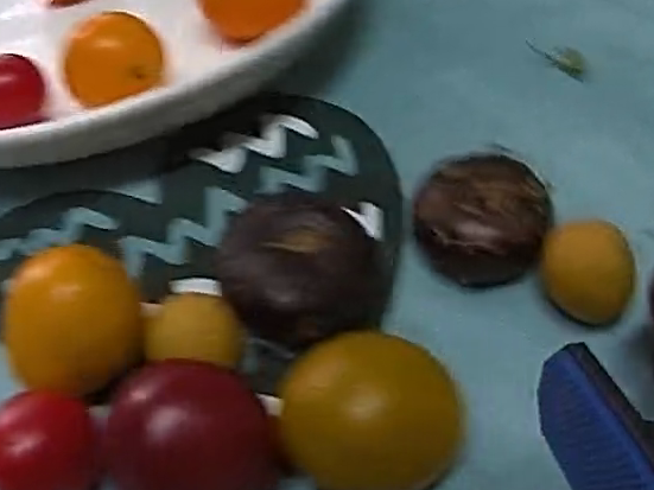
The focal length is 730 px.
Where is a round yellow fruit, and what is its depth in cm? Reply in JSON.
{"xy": [71, 305], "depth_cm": 17.3}
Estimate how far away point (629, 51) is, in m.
0.263
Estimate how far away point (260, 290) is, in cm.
18.2
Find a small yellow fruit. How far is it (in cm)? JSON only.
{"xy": [190, 326], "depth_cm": 17.6}
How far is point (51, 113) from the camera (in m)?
0.275
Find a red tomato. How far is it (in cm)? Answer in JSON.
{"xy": [38, 450], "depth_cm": 14.9}
